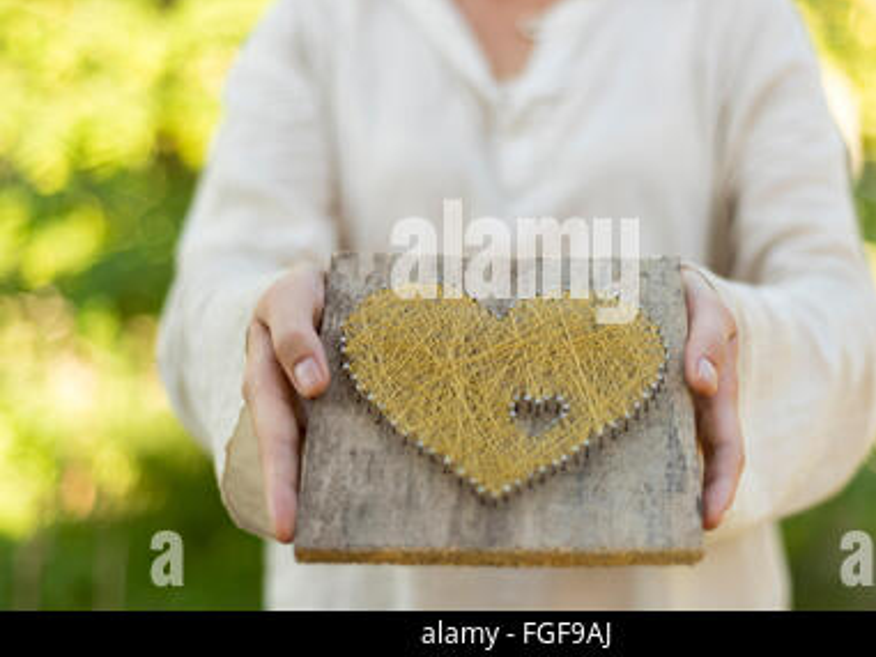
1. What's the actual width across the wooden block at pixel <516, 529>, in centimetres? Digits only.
19.0
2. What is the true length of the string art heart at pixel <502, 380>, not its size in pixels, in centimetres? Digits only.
15.9
